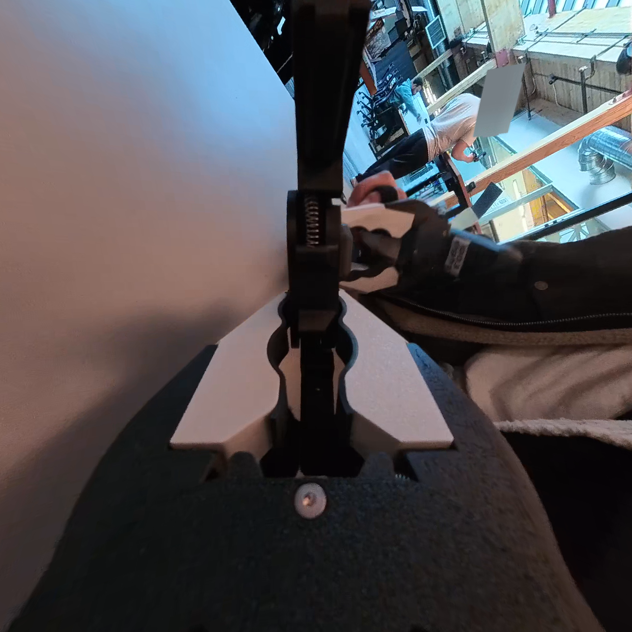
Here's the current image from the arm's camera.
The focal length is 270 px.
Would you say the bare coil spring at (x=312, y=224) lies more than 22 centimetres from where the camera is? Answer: no
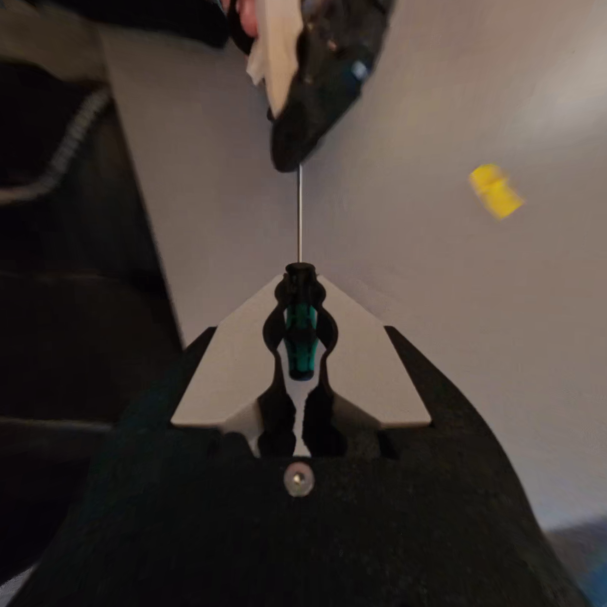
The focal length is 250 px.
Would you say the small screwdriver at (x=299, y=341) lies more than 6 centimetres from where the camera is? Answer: yes
